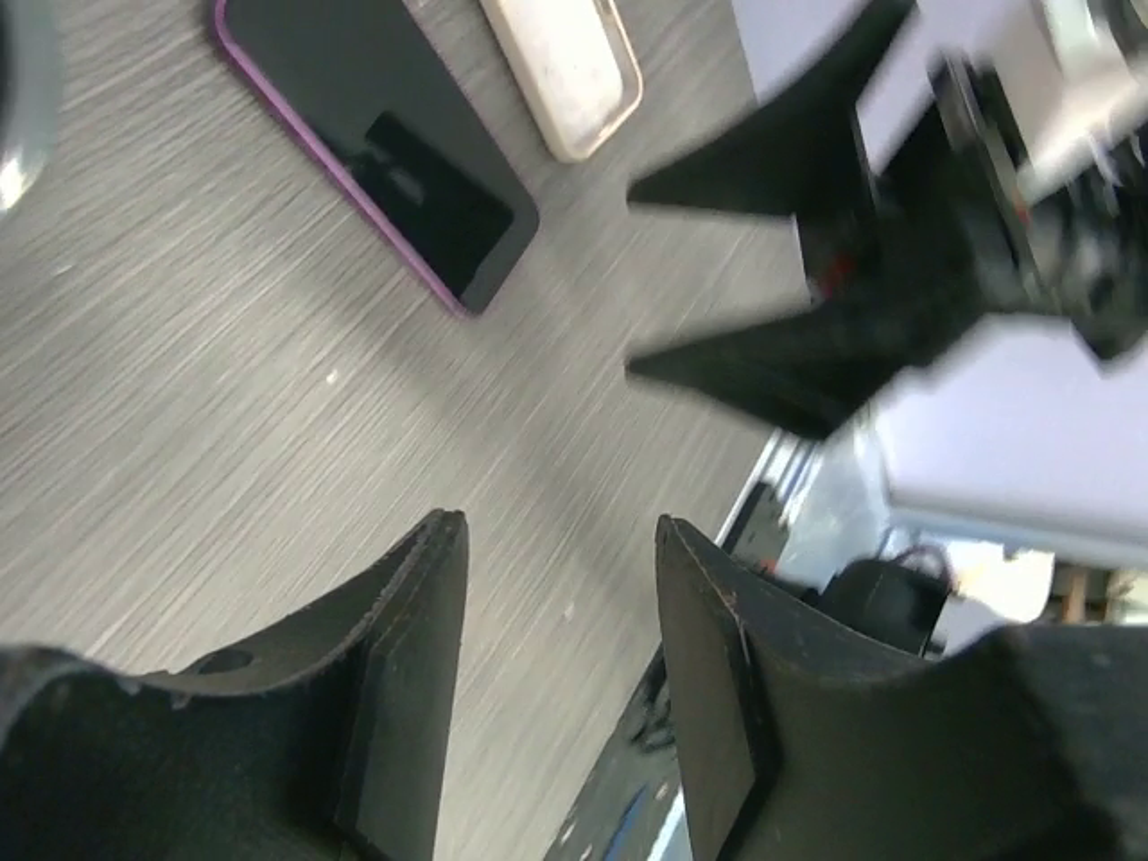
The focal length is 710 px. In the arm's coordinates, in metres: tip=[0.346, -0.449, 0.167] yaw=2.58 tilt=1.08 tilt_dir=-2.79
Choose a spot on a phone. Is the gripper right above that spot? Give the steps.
Phone: at (345, 70)
Where the gripper would land: (246, 457)
Gap right in the picture ≈ 0.038 m
Gap up in the picture ≈ 0.137 m
Picture right, in the arm's axes = (cos(yaw), sin(yaw)) = (cos(2.58), sin(2.58)) = (-0.846, 0.533)
Picture up, in the arm's axes = (-sin(yaw), cos(yaw)) = (-0.533, -0.846)
Move = gap right × picture right + gap up × picture up = 0.038 × (-0.846, 0.533) + 0.137 × (-0.533, -0.846) = (-0.105, -0.096) m
Target = tip + move = (0.346, -0.449) + (-0.105, -0.096) = (0.241, -0.545) m
Distance to move = √((-0.105)² + (-0.096)²) = 0.142 m
Lined up (within 0.02 m)? 0.142 ≥ 0.02, so no
